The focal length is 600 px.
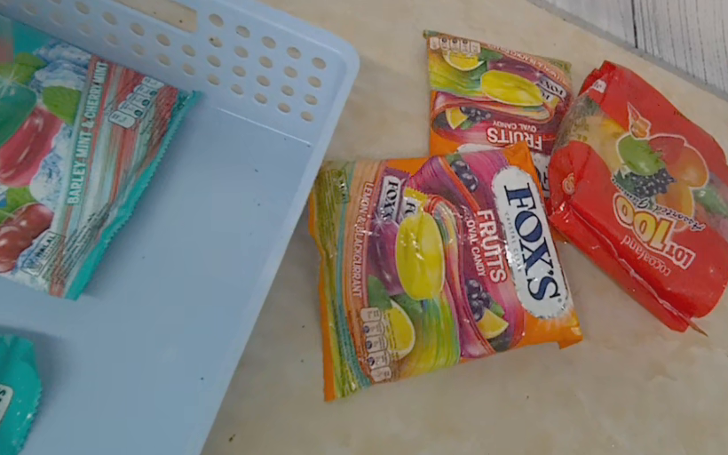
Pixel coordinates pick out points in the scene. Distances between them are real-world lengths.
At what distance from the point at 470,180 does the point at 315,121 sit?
0.10 m

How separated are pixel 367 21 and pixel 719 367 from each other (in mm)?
359

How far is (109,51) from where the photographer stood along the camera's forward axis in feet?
1.30

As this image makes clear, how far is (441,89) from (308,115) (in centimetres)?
10.3

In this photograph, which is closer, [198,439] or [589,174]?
[198,439]

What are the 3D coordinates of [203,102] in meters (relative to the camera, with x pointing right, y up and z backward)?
(-0.094, 0.074, -0.404)

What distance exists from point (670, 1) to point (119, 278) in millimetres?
490

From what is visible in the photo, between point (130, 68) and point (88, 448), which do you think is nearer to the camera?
point (88, 448)

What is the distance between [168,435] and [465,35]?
33.5 cm

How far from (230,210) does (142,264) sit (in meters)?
0.05

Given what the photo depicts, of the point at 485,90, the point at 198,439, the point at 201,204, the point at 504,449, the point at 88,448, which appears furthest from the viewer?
the point at 485,90

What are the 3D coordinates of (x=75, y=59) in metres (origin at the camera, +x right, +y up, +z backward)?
(-0.155, 0.090, -0.379)

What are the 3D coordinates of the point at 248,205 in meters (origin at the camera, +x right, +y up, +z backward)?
(-0.063, 0.013, -0.381)

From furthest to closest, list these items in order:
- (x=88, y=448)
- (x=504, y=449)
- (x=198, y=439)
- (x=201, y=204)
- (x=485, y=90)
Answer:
(x=485, y=90) > (x=201, y=204) > (x=504, y=449) > (x=88, y=448) > (x=198, y=439)

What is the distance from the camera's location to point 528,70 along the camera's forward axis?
0.45 m

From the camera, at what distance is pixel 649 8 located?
1.696ft

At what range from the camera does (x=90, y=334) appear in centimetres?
33.6

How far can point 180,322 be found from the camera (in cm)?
34.5

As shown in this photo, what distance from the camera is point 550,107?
43.3cm

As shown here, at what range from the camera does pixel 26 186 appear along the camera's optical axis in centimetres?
34.5

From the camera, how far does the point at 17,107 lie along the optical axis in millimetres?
355

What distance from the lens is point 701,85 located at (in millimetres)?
537
